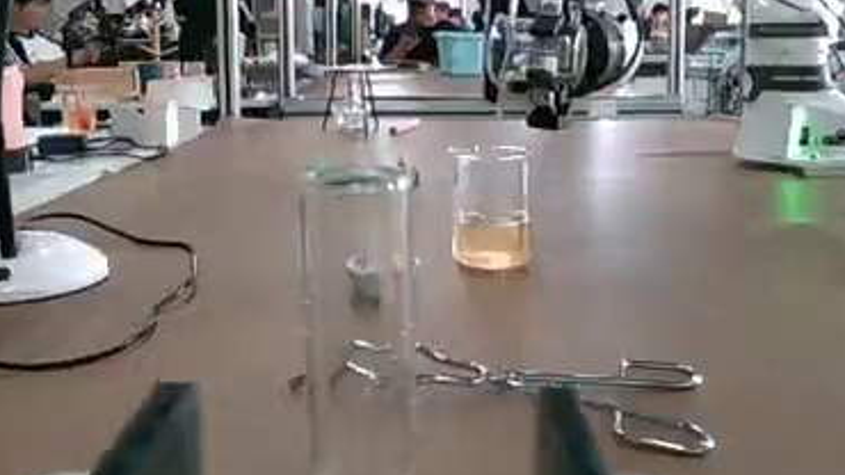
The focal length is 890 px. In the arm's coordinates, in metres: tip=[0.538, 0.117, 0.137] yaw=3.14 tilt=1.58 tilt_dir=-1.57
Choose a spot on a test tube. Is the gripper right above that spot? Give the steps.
Test tube: at (359, 373)
Spot straight below the gripper: (372, 420)
Gap right in the image ≈ -0.002 m
Gap up in the image ≈ -0.001 m
Image right, in the arm's axes = (cos(yaw), sin(yaw)) = (cos(3.14), sin(3.14)) = (-1.000, 0.002)
Image up, in the arm's axes = (-sin(yaw), cos(yaw)) = (-0.002, -1.000)
Move = gap right · image right + gap up · image up = -0.002 · (-1.000, 0.002) + (-0.001) · (-0.002, -1.000) = (0.002, 0.001) m
Goal = tip + move = (0.538, 0.117) + (0.002, 0.001) = (0.540, 0.118) m
Length of the move = √(0.002² + 0.001²) = 0.002 m
Lined up (within 0.02 m)? 0.002 < 0.02, so yes
